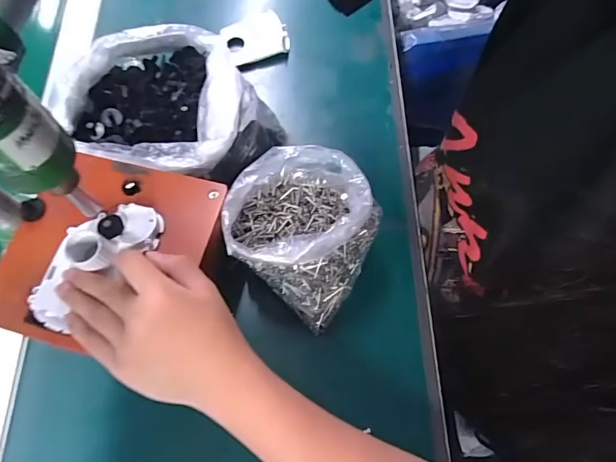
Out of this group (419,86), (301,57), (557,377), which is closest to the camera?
(557,377)

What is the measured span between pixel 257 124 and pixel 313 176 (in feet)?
0.308

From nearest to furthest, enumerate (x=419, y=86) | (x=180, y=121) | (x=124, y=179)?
(x=124, y=179), (x=180, y=121), (x=419, y=86)

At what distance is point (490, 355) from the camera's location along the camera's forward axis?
0.252 meters

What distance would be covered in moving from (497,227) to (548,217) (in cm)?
3.3

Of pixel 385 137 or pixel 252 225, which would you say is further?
pixel 385 137

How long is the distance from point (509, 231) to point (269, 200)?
0.190 m

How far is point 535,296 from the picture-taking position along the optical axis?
232mm

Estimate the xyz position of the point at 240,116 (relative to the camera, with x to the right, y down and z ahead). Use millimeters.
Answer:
(-63, -106, 409)

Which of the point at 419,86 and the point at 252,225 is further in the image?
the point at 419,86

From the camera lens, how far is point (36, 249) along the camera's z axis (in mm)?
334

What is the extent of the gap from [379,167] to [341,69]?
13.3cm

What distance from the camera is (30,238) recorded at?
13.22 inches

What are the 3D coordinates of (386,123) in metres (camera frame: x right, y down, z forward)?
(0.080, -0.110, 0.452)

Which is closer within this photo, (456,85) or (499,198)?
(499,198)

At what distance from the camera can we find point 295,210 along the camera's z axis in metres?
0.363

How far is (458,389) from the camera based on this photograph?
283 mm

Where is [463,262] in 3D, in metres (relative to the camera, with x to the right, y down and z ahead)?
(0.103, 0.021, 0.293)

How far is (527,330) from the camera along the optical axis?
23.1cm

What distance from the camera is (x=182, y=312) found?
10.95 inches

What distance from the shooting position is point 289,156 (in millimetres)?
368

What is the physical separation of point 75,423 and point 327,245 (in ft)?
0.852

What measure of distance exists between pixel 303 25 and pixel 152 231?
0.300 m
